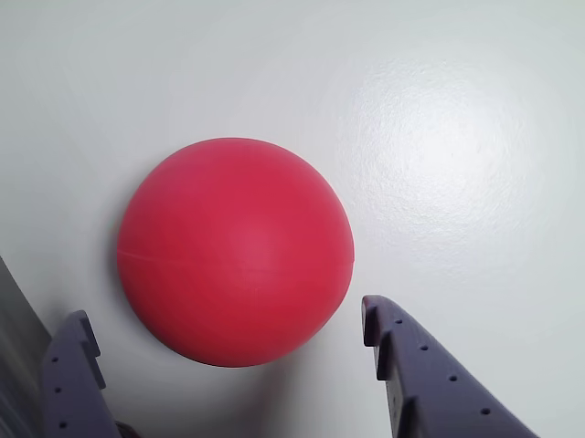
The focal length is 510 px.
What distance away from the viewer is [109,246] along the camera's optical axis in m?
0.157

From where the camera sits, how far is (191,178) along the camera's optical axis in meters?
0.108

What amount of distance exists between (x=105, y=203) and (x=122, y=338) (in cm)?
4.8

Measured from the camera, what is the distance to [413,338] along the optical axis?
107 mm

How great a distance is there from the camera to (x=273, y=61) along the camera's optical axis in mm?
159

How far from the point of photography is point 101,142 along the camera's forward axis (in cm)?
15.8

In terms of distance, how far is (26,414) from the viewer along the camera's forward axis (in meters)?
0.097

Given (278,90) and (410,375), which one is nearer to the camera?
(410,375)

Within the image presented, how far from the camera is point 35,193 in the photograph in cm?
15.7

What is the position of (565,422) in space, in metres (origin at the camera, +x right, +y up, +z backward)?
(0.094, -0.082, -0.162)

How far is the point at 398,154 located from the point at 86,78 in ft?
0.381

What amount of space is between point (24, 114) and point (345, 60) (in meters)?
0.126

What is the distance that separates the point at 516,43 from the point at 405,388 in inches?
5.15

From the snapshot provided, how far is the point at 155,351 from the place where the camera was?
160mm

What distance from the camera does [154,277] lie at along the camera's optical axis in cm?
10.3

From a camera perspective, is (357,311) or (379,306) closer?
(379,306)

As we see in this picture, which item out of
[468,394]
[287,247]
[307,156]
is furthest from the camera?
[307,156]

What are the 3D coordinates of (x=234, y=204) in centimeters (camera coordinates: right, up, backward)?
(-2.0, 0.2, -10.3)

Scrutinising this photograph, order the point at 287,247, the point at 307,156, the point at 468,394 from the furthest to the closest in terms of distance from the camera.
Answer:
the point at 307,156 > the point at 287,247 > the point at 468,394

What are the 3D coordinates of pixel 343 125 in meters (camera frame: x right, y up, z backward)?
(0.005, 0.029, -0.159)

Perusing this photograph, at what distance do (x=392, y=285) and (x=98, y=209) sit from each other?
0.103 metres

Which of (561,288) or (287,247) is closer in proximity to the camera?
(287,247)
